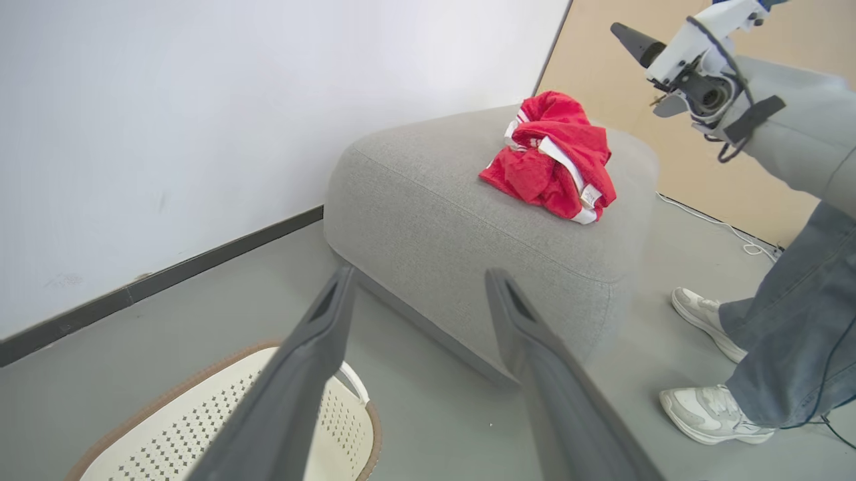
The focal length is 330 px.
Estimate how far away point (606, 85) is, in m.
1.678
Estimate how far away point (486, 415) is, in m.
0.589
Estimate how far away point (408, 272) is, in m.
0.571
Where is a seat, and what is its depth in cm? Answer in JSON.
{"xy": [468, 220], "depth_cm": 48.7}
